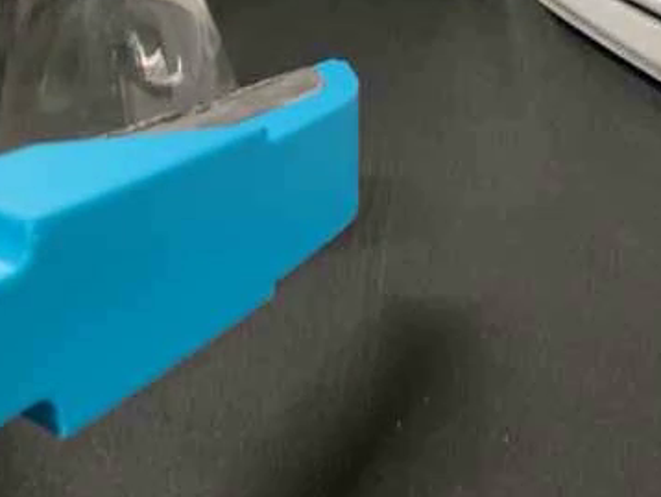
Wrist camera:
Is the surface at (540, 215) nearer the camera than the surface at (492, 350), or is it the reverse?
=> The surface at (492, 350)
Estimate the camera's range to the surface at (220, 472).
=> Approx. 8 inches
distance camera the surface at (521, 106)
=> Approx. 12 inches
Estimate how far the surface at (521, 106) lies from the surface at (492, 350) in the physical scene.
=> Approx. 5 inches
